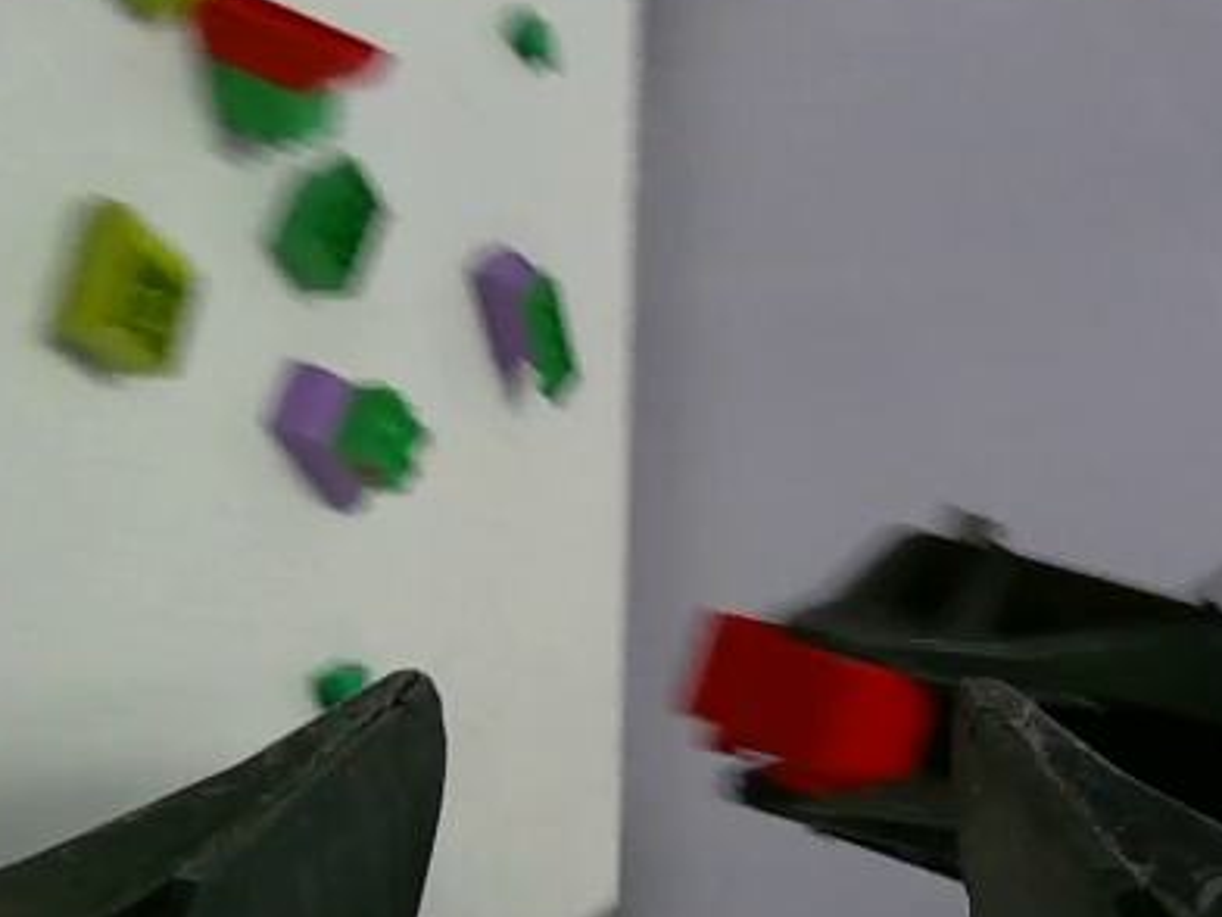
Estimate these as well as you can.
quick one: in the image, would the green brick at 257,113 go down or up to get to the red lego brick at 840,725?
A) up
B) down
Answer:
B) down
Toward which side of the frame must the green brick at 257,113 be moved to get to the red lego brick at 840,725? Choose left or right.
A) right
B) left
Answer:
A) right
When the green brick at 257,113 is moved over to the red lego brick at 840,725, does it end up farther from the camera or closer to it?
A) closer
B) farther
Answer:
A) closer
Is the 1.3 cm finger gap wide enough to fit the red lego brick at 840,725?
A) Yes
B) No
Answer:
B) No
